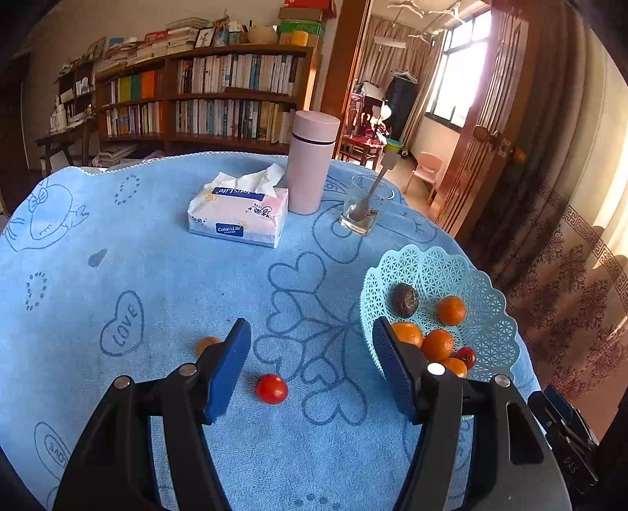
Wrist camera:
Pixel (512, 240) or pixel (290, 302): which one is farther away from the camera? pixel (512, 240)
Looking at this photo, is pixel (342, 331) or pixel (445, 100) farther from where the picture was taken? pixel (445, 100)
Of the two, pixel (387, 425) and pixel (389, 147), which is closest to the camera? pixel (387, 425)
What's the distance between pixel (290, 302) and pixel (342, 331), in meters? 0.066m
How far away from the viewer does pixel (482, 308) sit, in meters? 0.261m
distance from pixel (387, 425) to pixel (389, 147), in meters? 4.365m
